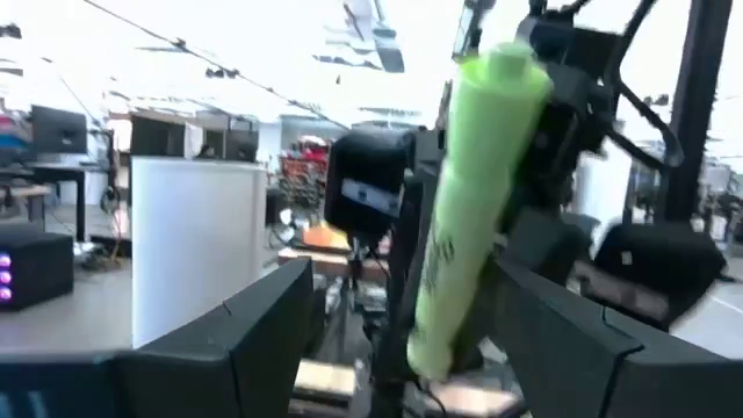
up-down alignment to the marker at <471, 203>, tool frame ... 1.0 inches up.
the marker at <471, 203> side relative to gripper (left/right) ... Right.
